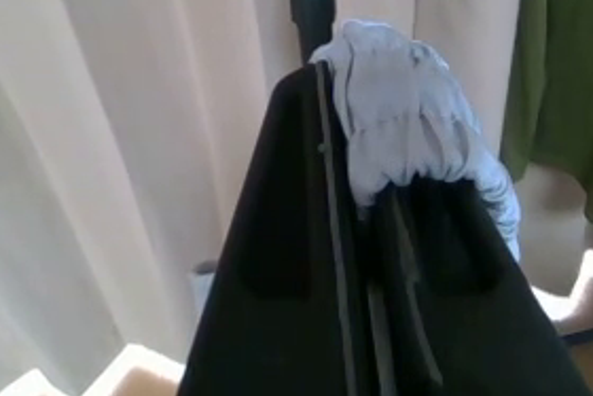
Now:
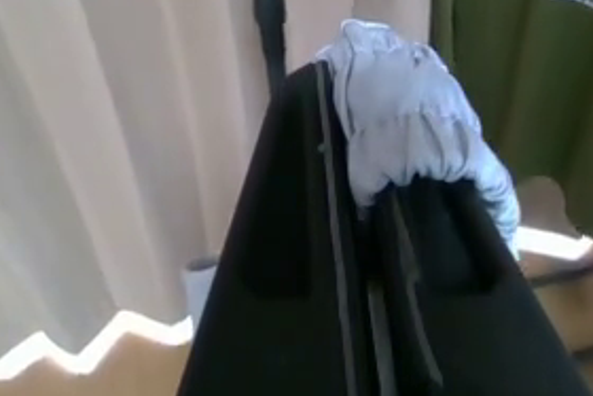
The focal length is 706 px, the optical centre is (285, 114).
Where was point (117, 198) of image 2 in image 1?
[118, 229]
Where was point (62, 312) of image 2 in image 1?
[57, 348]
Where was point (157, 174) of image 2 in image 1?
[167, 202]
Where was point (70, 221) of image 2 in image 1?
[65, 252]
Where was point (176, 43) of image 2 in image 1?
[189, 42]
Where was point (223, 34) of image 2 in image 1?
[247, 34]
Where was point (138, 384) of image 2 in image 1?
out of view
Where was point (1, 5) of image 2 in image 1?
out of view
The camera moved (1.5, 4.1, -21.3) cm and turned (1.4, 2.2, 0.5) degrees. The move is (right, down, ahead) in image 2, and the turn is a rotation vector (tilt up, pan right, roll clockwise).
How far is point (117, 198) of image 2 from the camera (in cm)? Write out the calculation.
Same point in image 1: (118, 229)
Lens distortion: small
With the camera's turn undone = (118, 229) rotated by (-1.4, -2.2, -0.5) degrees = (89, 250)
Disparity in y = 250 − 198 = 52 px
Pixels from centre = 250 − 114 = 136 px
Depth = (focal length × move down − pixels from centre × move ahead) / disparity = (706 × 4.1 − 136 × (-21.3)) / 52 = (2894.6 − (-2896.8)) / 52 = 5791.4 / 52 = 111.4 cm
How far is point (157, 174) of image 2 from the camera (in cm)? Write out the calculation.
Same point in image 1: (167, 202)
Lens distortion: small
With the camera's turn undone = (167, 202) rotated by (-1.4, -2.2, -0.5) degrees = (139, 221)
Disparity in y = 221 − 174 = 47 px
Pixels from centre = 221 − 114 = 107 px
Depth = (focal length × move down − pixels from centre × move ahead) / disparity = (706 × 4.1 − 107 × (-21.3)) / 47 = (2894.6 − (-2279.1)) / 47 = 5173.7 / 47 = 110.1 cm
